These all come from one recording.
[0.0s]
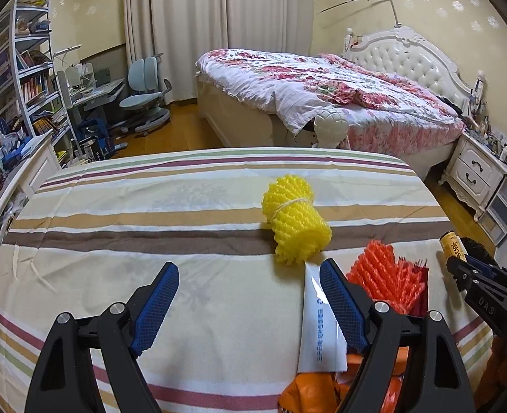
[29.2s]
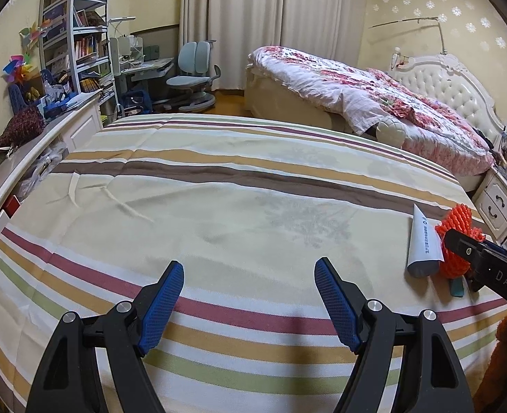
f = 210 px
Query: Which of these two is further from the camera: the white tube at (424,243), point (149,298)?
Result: The white tube at (424,243)
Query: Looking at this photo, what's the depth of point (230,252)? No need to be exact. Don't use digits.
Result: Fifteen centimetres
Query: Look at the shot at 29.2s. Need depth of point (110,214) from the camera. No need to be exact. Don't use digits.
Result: Seventeen centimetres
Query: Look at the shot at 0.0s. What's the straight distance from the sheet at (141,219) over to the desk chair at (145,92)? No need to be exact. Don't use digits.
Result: Two hundred thirty centimetres
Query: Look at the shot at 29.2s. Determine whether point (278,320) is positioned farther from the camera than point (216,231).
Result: No
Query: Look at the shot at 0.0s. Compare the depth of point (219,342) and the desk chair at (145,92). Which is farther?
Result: The desk chair at (145,92)
